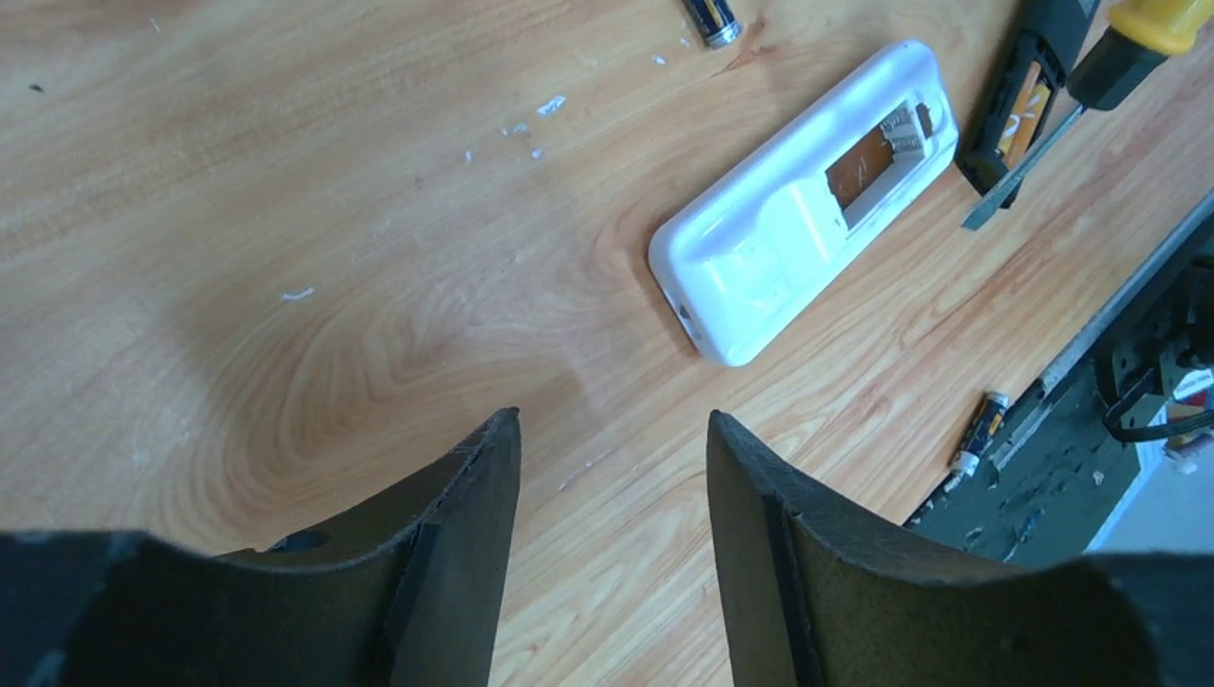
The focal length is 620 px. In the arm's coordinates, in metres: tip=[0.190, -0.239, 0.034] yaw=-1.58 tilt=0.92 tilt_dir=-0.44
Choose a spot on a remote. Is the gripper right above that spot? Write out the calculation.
Remote: at (780, 228)
Spot straight below the gripper: (561, 403)
Gap right in the picture ≈ 0.061 m
Gap up in the picture ≈ 0.052 m
Picture right, in the arm's axes = (cos(yaw), sin(yaw)) = (cos(-1.58), sin(-1.58)) = (-0.009, -1.000)
Picture up, in the arm's axes = (-sin(yaw), cos(yaw)) = (1.000, -0.009)
Move = gap right × picture right + gap up × picture up = 0.061 × (-0.009, -1.000) + 0.052 × (1.000, -0.009) = (0.051, -0.061) m
Target = tip + move = (0.190, -0.239) + (0.051, -0.061) = (0.241, -0.300) m
Length of the move = √(0.051² + (-0.061)²) = 0.080 m
Lined up (within 0.02 m)? 0.080 ≥ 0.02, so no
